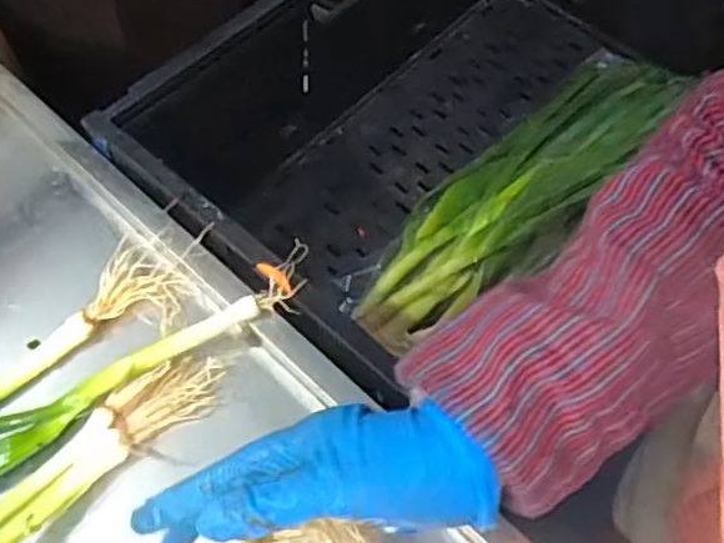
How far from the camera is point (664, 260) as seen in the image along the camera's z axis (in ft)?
1.164

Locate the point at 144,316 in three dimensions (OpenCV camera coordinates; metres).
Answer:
(-0.147, 0.030, 0.503)

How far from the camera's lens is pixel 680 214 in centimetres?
36.0

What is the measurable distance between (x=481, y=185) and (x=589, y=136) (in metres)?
0.117

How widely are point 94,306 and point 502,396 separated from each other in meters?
0.278

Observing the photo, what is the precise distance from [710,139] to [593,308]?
0.101 metres

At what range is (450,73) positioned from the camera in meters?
0.870

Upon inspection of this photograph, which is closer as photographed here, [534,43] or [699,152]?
[699,152]

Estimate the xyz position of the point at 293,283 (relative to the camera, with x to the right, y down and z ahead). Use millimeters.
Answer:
(-44, 8, 483)

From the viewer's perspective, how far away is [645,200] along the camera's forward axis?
0.370 metres

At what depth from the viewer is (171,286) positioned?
50.9cm

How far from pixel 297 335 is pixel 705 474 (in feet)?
0.891

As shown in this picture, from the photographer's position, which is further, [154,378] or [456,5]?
[456,5]

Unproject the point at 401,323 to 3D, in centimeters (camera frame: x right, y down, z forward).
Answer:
(3.3, 4.5, 65.5)

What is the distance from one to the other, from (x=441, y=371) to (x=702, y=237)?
0.442 ft

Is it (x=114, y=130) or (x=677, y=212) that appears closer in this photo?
(x=677, y=212)

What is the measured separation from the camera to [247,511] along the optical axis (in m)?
0.331

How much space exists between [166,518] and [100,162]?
10.80 inches

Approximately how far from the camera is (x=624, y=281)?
0.354 m

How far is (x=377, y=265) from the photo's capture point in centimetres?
72.6

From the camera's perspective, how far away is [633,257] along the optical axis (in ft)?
1.174

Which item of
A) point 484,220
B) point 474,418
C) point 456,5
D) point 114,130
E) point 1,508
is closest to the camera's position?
point 474,418

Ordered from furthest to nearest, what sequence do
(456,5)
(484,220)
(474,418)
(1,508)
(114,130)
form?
(456,5) → (484,220) → (114,130) → (1,508) → (474,418)
